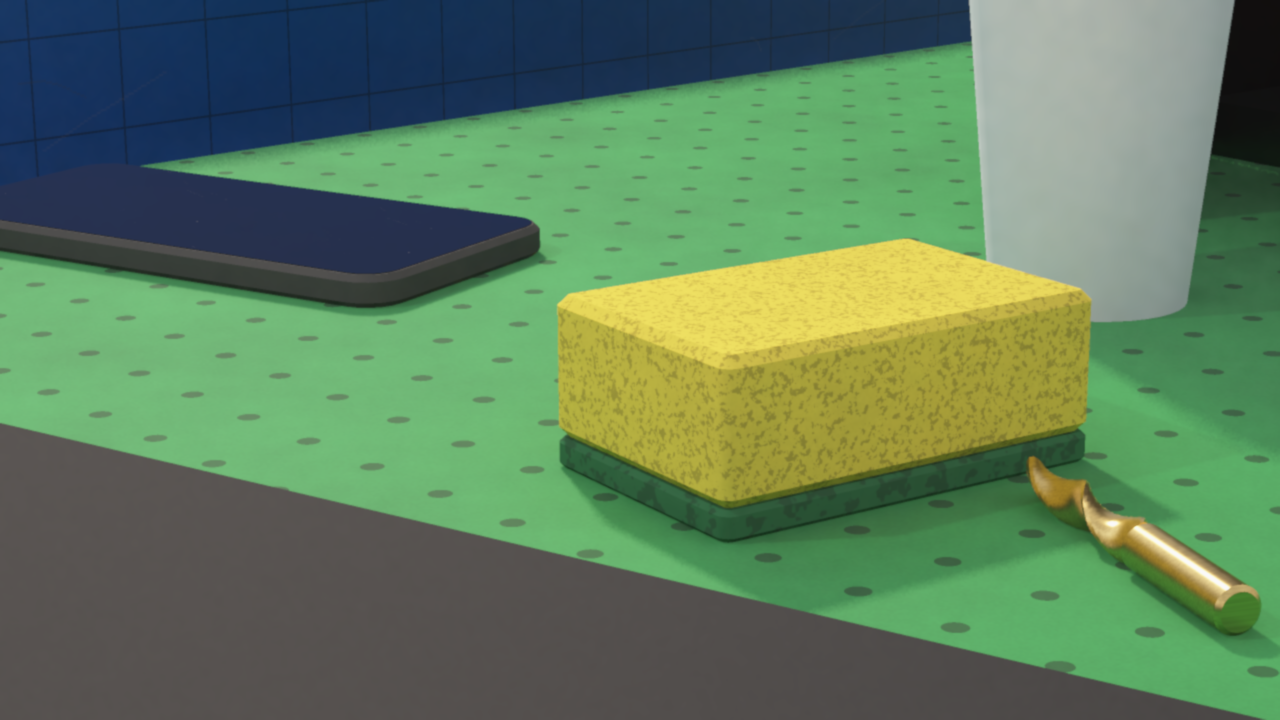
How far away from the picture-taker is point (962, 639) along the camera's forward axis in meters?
0.41

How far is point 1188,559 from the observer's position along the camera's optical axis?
0.42 m

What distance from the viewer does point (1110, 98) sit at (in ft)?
1.89

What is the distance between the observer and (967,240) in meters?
0.68

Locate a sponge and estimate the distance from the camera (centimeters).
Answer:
[820, 384], 45.4 centimeters

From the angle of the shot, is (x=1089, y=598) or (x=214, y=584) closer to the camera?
(x=214, y=584)

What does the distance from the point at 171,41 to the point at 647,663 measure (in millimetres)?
576

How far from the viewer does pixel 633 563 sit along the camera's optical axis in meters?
0.44

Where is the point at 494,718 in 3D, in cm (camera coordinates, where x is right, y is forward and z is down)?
(-2.0, 34.9, 4.8)

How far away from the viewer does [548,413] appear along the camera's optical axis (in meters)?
0.53

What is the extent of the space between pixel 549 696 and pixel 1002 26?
274mm

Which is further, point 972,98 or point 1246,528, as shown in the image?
point 972,98

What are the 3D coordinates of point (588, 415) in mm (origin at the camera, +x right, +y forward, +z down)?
(-10, 481, 10)

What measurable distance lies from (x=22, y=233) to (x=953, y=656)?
0.36 meters

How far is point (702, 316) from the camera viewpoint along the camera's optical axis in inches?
18.45

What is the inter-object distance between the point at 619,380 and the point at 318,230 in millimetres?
201

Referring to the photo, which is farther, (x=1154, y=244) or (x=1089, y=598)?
(x=1154, y=244)

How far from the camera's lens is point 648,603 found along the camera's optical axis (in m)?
0.39
